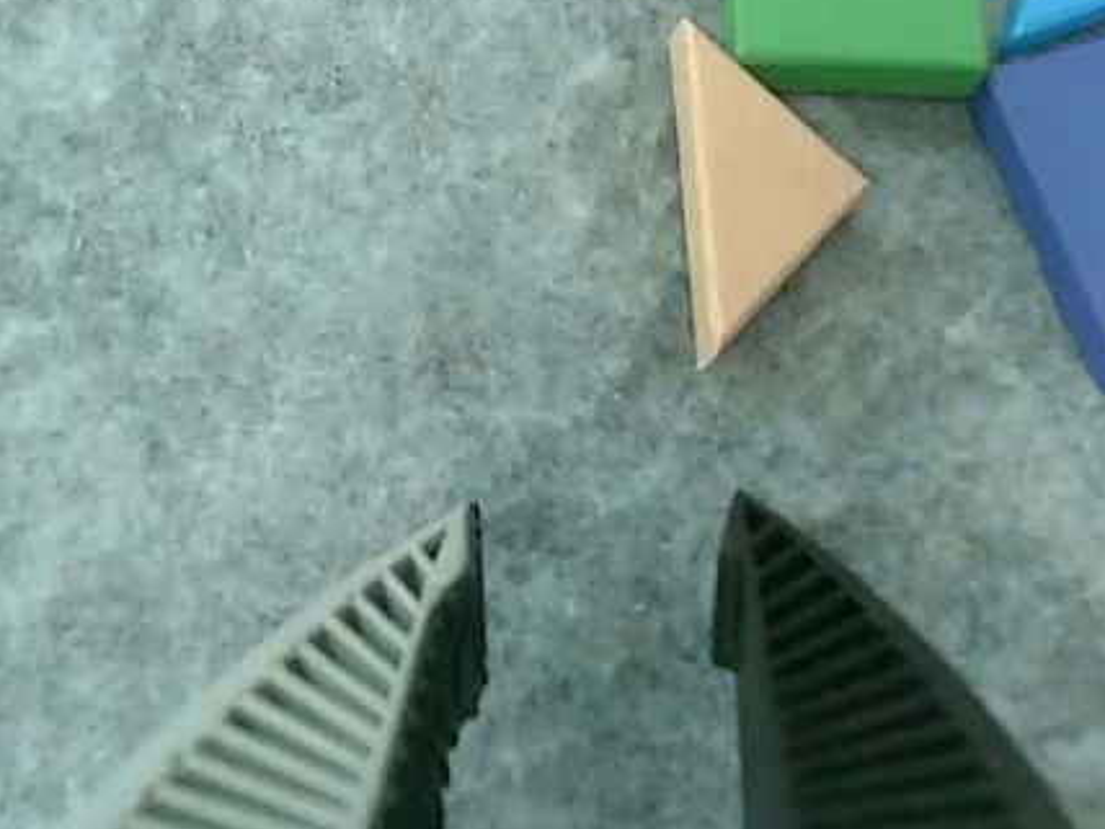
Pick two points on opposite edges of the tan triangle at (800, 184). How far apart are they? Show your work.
Physical size: about 2.5 cm
Edge pixels: (682, 194), (864, 179)
Size in pixels = sqrt((864 - 682)^2 + (194 - 179)^2) = 183 px
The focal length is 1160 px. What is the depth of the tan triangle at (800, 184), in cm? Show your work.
Depth = focal length * physical size / size in pixels = 1160 * 2.5 / 183 = 15.8 cm
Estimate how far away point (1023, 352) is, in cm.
16.2
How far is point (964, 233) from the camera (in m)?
0.17
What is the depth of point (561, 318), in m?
0.16
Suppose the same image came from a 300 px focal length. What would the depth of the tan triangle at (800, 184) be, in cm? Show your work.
Depth = focal length * physical size / size in pixels = 300 * 2.5 / 183 = 4.1 cm
